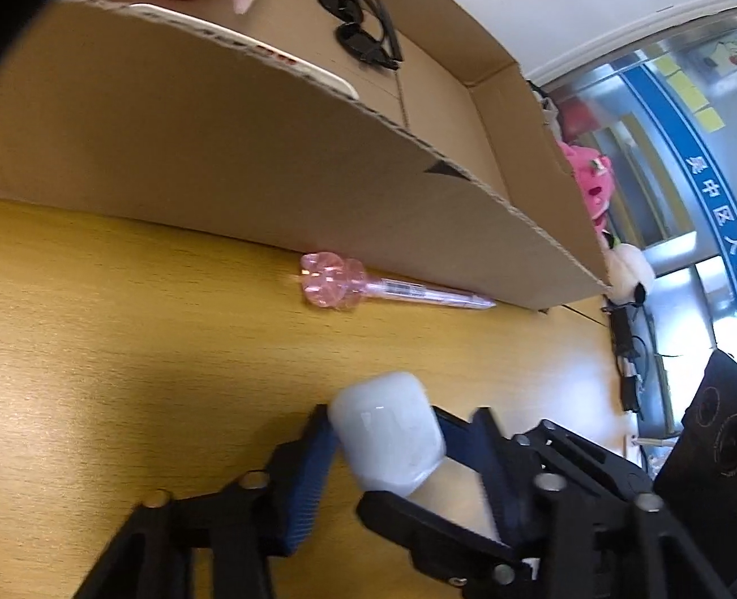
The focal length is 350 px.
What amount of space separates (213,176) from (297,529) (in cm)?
9.0

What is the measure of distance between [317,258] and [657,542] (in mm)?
142

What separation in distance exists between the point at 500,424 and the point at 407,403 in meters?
0.130

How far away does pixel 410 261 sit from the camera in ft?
0.518

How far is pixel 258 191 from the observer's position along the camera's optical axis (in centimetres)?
9.2

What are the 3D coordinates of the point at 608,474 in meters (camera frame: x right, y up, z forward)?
(0.117, -0.085, 0.124)

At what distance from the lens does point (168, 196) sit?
0.291 ft

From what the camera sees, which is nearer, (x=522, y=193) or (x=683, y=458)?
(x=683, y=458)

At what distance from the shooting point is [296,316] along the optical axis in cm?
13.8

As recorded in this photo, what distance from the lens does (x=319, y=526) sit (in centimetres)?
11.0

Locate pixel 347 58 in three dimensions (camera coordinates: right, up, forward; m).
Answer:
(-0.021, 0.188, 0.224)

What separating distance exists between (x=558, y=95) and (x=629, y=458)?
1057 mm

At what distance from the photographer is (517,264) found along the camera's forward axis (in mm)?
163

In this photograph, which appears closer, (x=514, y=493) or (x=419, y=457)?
(x=514, y=493)

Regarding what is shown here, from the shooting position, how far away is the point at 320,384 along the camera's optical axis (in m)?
0.134

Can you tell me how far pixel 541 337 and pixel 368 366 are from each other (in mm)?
220

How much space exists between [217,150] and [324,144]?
0.084 feet

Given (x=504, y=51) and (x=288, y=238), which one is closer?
(x=288, y=238)

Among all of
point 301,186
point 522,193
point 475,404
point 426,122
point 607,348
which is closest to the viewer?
point 301,186

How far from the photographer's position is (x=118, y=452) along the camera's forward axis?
0.254ft

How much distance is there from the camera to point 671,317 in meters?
0.607

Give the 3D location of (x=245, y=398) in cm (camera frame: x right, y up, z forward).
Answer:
(-4.3, -3.4, 11.3)

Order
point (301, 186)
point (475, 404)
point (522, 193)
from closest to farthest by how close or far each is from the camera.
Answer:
1. point (301, 186)
2. point (475, 404)
3. point (522, 193)
